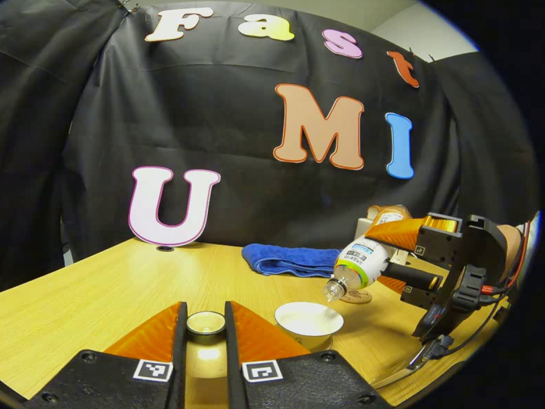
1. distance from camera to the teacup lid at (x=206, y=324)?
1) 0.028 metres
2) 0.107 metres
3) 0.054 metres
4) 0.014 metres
2
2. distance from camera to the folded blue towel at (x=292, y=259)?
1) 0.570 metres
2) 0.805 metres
1
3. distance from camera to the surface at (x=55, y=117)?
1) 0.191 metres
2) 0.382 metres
2
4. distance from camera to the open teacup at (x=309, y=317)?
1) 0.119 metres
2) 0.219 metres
2
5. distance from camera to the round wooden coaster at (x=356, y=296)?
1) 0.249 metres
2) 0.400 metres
2
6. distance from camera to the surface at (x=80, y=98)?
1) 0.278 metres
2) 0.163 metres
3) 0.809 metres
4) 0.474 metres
4
